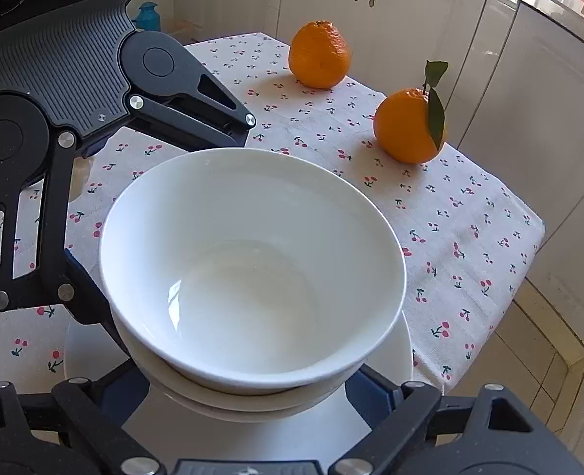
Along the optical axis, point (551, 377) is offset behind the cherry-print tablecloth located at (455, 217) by 0.52 meters.
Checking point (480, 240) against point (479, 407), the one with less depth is point (479, 407).
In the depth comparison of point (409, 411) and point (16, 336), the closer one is point (409, 411).
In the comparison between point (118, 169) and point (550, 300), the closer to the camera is point (118, 169).
